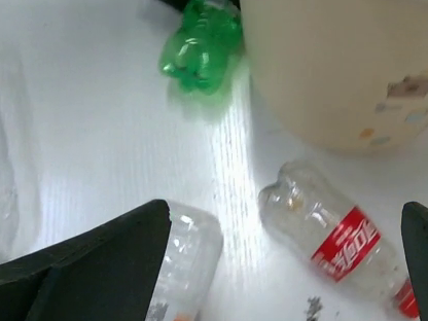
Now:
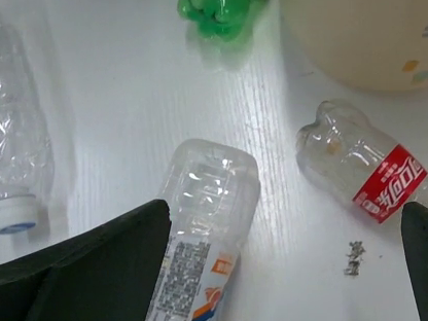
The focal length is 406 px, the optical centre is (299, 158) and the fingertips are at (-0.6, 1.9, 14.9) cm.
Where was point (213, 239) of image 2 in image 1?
[171, 299]
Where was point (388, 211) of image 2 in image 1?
[343, 272]
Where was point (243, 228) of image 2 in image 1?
[203, 286]
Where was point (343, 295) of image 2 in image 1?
out of view
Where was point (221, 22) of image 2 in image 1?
[203, 78]
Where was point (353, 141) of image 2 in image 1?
[311, 203]
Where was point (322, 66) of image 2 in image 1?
[288, 126]
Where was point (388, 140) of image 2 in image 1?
[345, 202]
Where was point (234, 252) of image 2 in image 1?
[192, 311]
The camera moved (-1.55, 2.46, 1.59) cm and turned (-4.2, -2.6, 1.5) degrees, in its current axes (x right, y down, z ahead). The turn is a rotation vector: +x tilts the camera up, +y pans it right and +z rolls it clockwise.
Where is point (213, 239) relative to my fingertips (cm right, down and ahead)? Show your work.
Match in image 1: (171, 299)
Lens distortion: small
With the camera's turn undone = (171, 299) rotated by (4.2, 2.6, -1.5) degrees = (197, 268)
Shift in y = 268 - 239 = 29 px
Pixels from centre = 268 - 158 = 110 px
Depth = (focal length * move down - pixels from centre * move ahead) / shift = (406 * 2.46 - 110 * 1.59) / 29 = (998.76 - 174.9) / 29 = 823.86 / 29 = 28.4 cm
Right of the camera = (x - centre x) * depth / focal length = (213 - 299) * 28.4 / 406 = -6.0 cm
Down from the camera = (y - centre y) * depth / focal length = (239 - 158) * 28.4 / 406 = 5.7 cm
Offset = (right, down, depth) - fingertips = (-6.0, 5.7, 28.4) - (-0.6, 1.9, 14.9) = (-5.4, 3.8, 13.5) cm
Between the fingers? no
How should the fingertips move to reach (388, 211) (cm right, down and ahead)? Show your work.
Match in image 1: (343, 272)
Lens distortion: small
With the camera's turn undone = (343, 272) rotated by (4.2, 2.6, -1.5) degrees = (363, 240)
Shift in y = 240 - 211 = 29 px
Pixels from centre = 240 - 158 = 82 px
Depth = (focal length * move down - pixels from centre * move ahead) / shift = (406 * 2.46 - 82 * 1.59) / 29 = (998.76 - 130.38) / 29 = 868.38 / 29 = 29.9 cm
Right of the camera = (x - centre x) * depth / focal length = (388 - 299) * 29.9 / 406 = 6.6 cm
Down from the camera = (y - centre y) * depth / focal length = (211 - 158) * 29.9 / 406 = 3.9 cm
Offset = (right, down, depth) - fingertips = (6.6, 3.9, 29.9) - (-0.6, 1.9, 14.9) = (7.2, 2.0, 15.0) cm
Between the fingers? no
